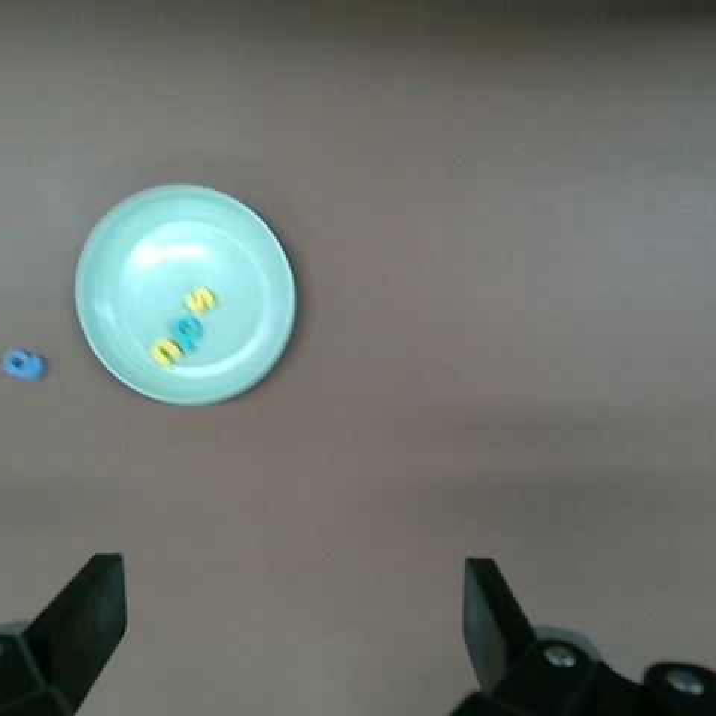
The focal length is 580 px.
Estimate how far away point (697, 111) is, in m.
0.56
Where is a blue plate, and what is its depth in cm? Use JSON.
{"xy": [182, 343], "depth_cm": 55.3}
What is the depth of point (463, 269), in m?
0.56
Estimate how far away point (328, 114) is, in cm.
54.1
